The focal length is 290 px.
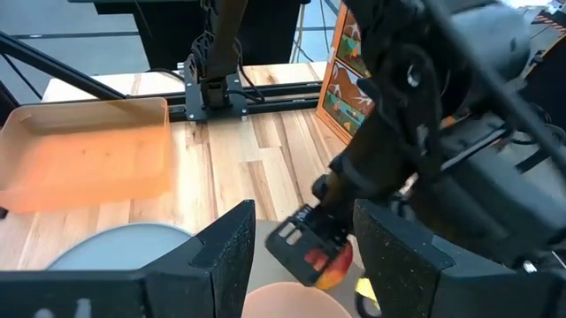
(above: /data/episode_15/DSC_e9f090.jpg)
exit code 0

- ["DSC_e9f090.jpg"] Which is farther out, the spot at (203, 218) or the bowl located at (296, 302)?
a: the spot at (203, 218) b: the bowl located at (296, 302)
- a
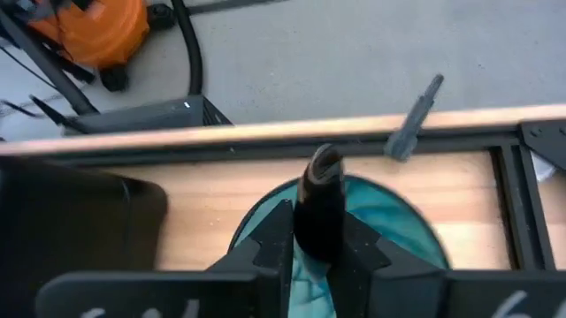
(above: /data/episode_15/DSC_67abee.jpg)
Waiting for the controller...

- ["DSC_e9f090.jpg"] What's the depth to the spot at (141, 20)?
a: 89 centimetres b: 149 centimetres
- a
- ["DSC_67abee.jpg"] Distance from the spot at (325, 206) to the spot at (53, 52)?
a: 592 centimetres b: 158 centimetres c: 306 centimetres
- b
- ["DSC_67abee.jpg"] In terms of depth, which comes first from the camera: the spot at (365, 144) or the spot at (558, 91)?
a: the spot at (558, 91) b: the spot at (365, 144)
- b
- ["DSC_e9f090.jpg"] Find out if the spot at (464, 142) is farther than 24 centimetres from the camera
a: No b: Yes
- a
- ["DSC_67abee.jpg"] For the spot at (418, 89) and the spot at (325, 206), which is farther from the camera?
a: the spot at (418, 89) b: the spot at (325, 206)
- a
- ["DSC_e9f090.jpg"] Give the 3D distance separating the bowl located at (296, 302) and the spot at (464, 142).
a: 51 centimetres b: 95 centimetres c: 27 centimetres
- c
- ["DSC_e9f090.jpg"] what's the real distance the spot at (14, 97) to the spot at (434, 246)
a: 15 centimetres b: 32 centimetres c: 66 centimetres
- c
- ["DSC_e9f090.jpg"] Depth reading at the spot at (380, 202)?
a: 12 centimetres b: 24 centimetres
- b
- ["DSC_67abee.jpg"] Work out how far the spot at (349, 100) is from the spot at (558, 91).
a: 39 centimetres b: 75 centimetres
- b
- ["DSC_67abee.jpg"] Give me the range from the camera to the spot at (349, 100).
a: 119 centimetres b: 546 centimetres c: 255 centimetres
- a
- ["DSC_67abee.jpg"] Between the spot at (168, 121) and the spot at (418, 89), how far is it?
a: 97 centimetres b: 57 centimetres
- a
